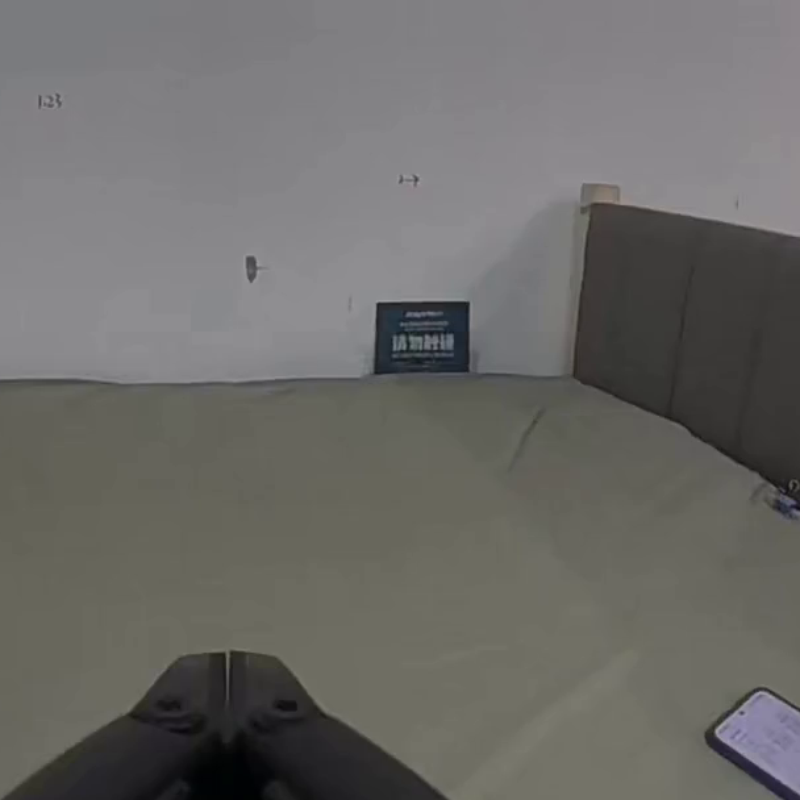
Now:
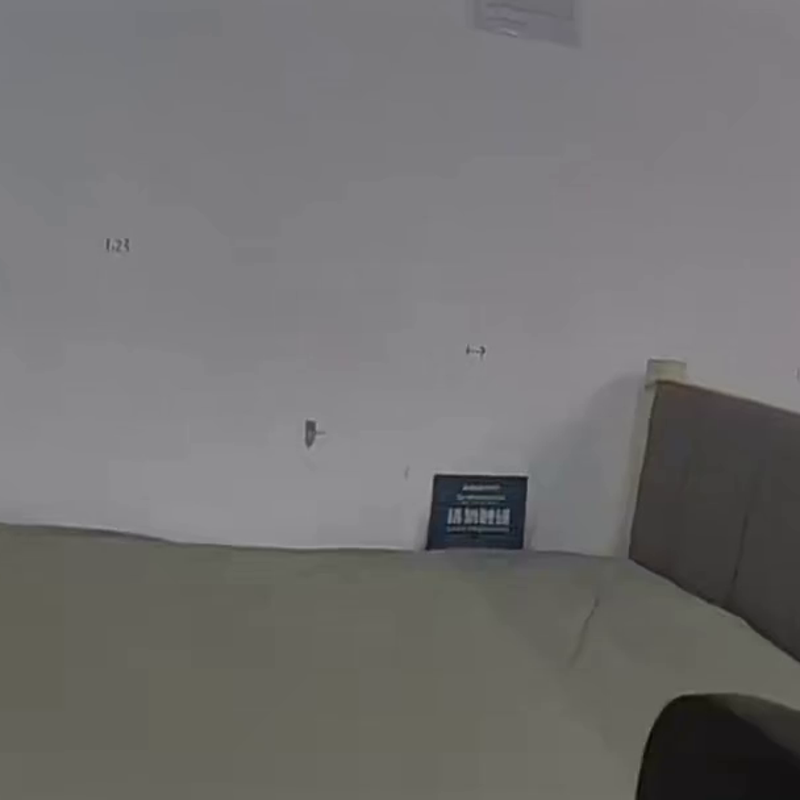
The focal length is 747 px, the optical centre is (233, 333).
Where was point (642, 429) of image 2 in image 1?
[579, 251]
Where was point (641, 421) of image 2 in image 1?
[578, 243]
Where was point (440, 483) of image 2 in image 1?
[383, 311]
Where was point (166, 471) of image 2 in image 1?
[115, 317]
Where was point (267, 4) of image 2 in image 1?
out of view
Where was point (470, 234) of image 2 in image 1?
[397, 68]
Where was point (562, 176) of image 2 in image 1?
[487, 9]
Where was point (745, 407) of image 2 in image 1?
[675, 222]
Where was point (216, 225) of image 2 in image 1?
[145, 73]
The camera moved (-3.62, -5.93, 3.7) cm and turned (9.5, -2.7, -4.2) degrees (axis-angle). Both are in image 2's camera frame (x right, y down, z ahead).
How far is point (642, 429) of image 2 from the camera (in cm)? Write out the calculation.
Same point in image 1: (579, 251)
Lens distortion: too large to triangulate
Depth by eye ~ 116.9 cm
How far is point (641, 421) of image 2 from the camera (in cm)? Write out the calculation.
Same point in image 1: (578, 243)
Lens distortion: too large to triangulate
Depth by eye ~ 117.3 cm
